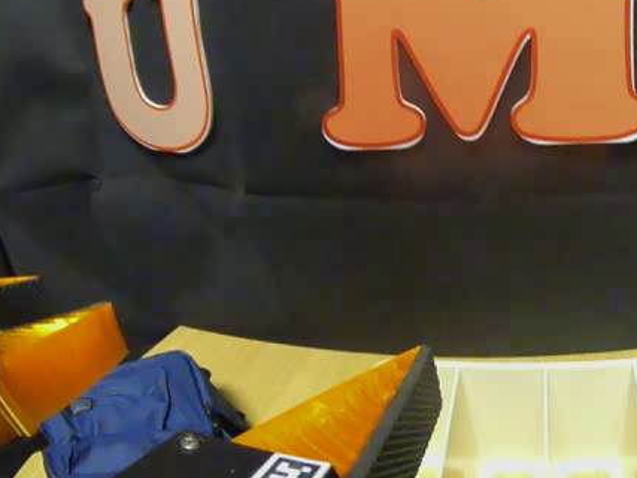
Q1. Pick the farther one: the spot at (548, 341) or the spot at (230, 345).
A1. spot at (230, 345)

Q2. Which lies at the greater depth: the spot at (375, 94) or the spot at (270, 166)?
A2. spot at (270, 166)

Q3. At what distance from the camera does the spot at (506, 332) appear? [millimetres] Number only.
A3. 566

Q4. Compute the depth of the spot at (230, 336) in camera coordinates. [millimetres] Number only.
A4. 826

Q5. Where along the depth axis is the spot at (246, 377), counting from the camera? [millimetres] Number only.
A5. 746

